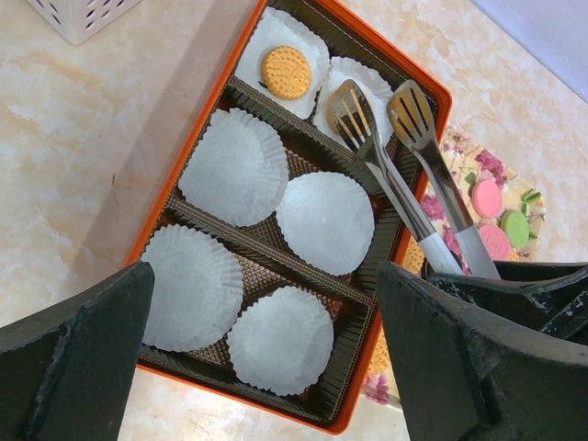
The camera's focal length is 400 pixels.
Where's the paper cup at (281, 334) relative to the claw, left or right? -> Right.
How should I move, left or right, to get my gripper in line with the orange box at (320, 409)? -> Right.
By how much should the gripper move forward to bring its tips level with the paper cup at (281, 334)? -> 6.4 cm.
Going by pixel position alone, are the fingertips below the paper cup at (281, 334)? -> No.
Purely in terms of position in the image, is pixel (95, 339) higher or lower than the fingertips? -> Lower.
